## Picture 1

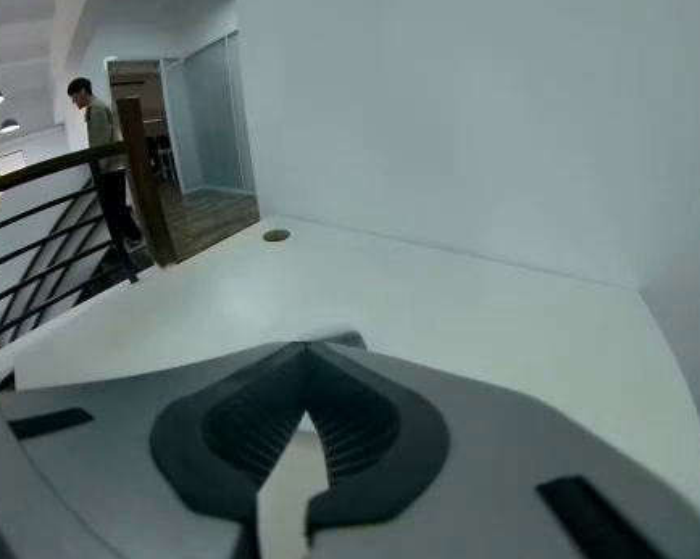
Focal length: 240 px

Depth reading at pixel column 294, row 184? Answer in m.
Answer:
~0.521 meters
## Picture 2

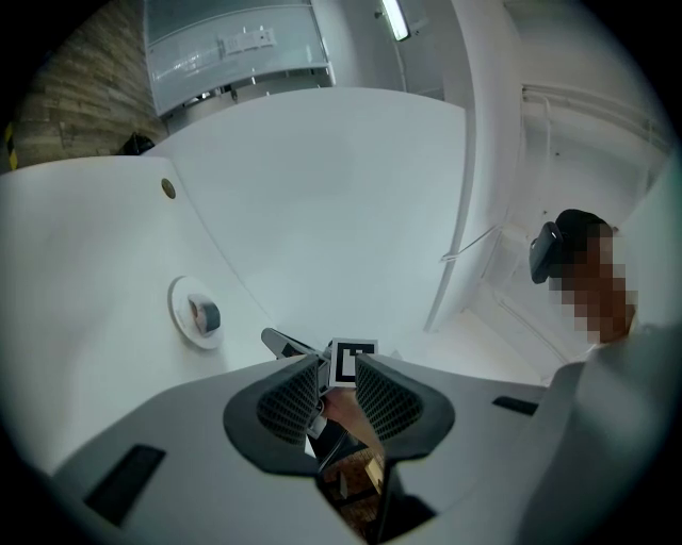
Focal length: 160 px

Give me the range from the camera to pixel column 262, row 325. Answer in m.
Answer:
~0.606 meters
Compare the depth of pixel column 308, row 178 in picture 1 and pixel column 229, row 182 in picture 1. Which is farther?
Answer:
pixel column 229, row 182 in picture 1
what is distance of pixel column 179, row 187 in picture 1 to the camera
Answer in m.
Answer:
~4.123 meters
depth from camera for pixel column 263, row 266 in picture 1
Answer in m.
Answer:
~0.409 meters
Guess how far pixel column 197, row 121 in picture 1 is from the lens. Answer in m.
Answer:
~3.383 meters
